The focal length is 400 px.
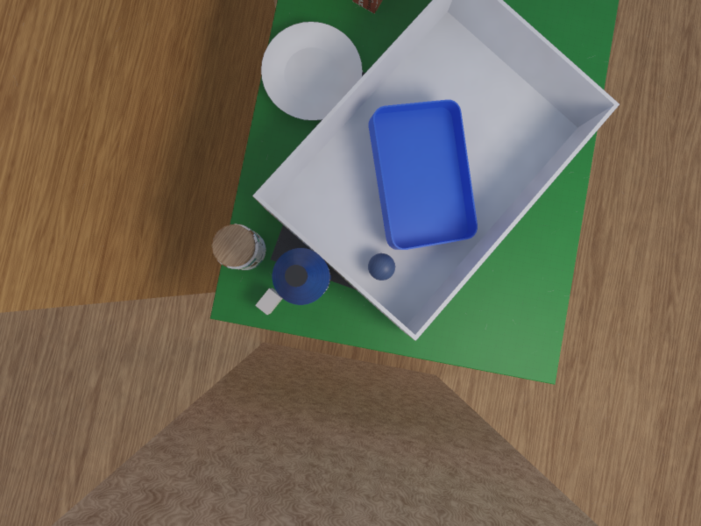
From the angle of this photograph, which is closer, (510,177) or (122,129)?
(122,129)

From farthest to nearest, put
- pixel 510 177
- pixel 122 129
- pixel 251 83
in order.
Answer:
pixel 251 83
pixel 510 177
pixel 122 129

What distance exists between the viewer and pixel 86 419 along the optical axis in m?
1.715

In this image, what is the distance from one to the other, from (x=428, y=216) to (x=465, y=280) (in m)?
0.168

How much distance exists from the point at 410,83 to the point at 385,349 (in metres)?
0.578

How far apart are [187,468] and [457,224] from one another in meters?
0.662

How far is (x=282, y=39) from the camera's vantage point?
859 mm

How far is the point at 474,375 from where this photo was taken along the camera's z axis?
70.44 inches

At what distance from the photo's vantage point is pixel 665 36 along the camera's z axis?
1.895m

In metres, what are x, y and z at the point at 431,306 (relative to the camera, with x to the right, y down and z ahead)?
(0.160, 0.086, 0.799)

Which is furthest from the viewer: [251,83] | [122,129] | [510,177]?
[251,83]

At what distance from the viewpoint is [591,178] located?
185.0cm

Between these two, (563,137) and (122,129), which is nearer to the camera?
(122,129)

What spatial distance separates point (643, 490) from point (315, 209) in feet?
6.594

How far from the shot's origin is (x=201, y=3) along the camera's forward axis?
3.346 feet

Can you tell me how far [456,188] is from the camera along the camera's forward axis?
853mm

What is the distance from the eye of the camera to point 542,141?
888 mm

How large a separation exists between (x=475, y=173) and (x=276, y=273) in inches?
20.29

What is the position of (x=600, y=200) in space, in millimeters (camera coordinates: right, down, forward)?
(1145, -287, 1848)

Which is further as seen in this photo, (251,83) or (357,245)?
(251,83)

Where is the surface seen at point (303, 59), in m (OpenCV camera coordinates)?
(-0.101, -0.440, 0.872)

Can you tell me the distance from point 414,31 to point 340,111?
0.217 meters

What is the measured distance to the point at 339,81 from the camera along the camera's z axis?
0.873 metres
